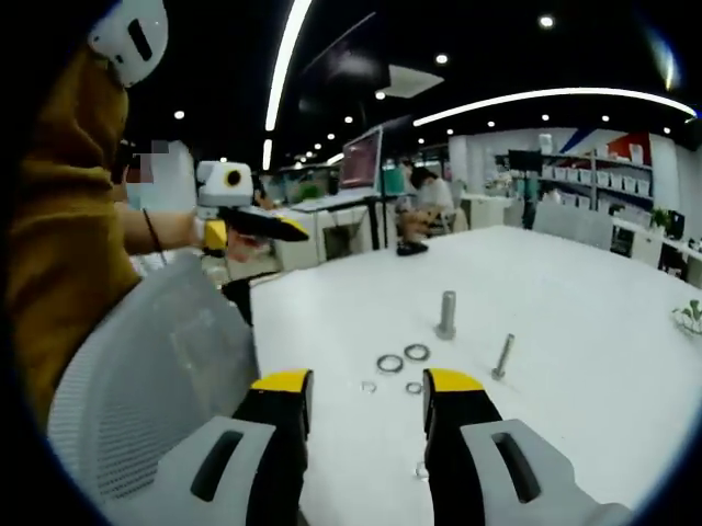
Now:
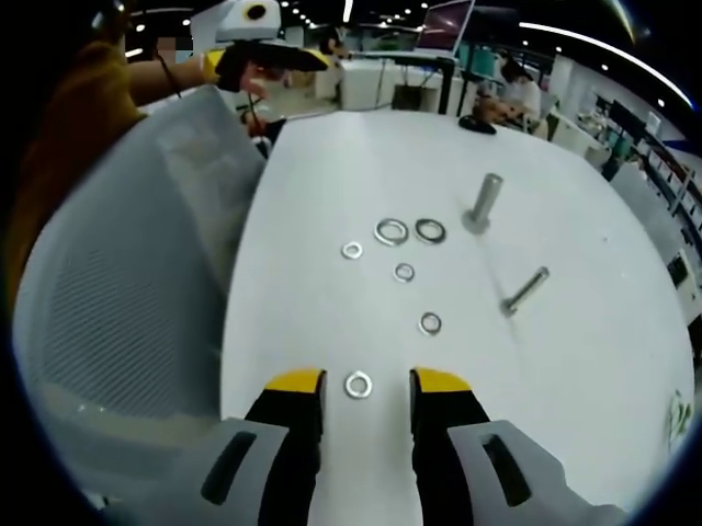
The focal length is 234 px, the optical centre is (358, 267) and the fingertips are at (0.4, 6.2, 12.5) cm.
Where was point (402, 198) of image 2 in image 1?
[382, 332]
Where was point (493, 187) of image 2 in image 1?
[450, 301]
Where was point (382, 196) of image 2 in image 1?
[367, 337]
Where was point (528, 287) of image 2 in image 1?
[505, 352]
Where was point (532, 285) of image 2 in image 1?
[507, 348]
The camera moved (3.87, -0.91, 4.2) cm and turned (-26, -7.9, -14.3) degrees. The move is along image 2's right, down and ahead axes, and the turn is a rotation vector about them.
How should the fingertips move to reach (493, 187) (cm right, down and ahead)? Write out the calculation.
Match in image 1: (450, 301)
Lens distortion: too large to triangulate
Depth by eye ≈ 18.7 cm
Right of the camera ≈ 12.9 cm
Down from the camera ≈ -7.7 cm
From the fingertips = (right, down, depth) − fingertips = (12.9, -7.7, 18.7) − (0.4, 6.2, 12.5) = (12.5, -13.9, 6.2) cm
Would the fingertips close on that exact spot? no
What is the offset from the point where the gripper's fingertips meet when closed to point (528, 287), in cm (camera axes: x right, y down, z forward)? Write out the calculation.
Match in image 1: (505, 352)
Lens distortion: too large to triangulate
Depth by eye ≈ 14.4 cm
Right of the camera ≈ 13.0 cm
Down from the camera ≈ 1.5 cm
From the fingertips = (right, down, depth) − fingertips = (13.0, 1.5, 14.4) − (0.4, 6.2, 12.5) = (12.6, -4.7, 1.9) cm
Would the fingertips close on that exact spot? no
